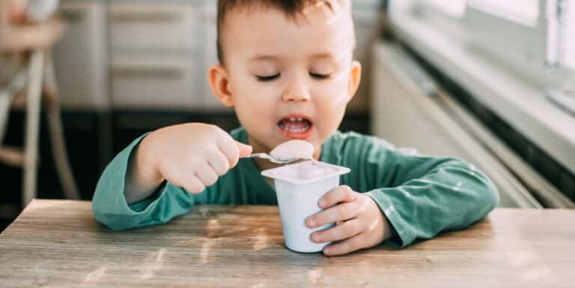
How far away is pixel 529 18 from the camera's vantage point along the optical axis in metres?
1.77

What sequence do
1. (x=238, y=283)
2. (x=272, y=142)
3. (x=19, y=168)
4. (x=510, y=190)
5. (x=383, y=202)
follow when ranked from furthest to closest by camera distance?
(x=19, y=168)
(x=510, y=190)
(x=272, y=142)
(x=383, y=202)
(x=238, y=283)

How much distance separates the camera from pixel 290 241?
83 centimetres

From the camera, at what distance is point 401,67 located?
2625 mm

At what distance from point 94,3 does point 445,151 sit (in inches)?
102

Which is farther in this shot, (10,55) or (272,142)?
(10,55)

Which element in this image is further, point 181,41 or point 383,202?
point 181,41

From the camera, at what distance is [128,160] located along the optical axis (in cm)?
90

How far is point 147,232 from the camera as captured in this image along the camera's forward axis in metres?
0.90

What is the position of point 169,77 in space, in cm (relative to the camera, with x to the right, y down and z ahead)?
(-62, -35, 403)

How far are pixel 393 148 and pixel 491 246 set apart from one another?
0.38 metres

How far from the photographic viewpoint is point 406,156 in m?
1.16

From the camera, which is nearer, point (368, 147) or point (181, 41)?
point (368, 147)

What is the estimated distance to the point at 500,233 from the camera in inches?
35.6

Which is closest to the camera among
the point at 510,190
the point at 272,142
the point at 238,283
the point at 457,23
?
the point at 238,283

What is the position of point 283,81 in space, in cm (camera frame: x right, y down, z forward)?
(-1, -8, 100)

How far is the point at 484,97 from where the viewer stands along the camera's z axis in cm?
168

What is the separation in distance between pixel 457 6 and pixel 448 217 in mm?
1773

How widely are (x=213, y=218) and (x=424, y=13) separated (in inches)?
93.3

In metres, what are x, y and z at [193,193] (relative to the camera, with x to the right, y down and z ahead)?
(-0.10, 0.05, 0.83)

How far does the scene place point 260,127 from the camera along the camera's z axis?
3.51 ft

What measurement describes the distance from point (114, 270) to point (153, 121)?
337 cm

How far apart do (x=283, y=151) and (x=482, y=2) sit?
4.69 ft
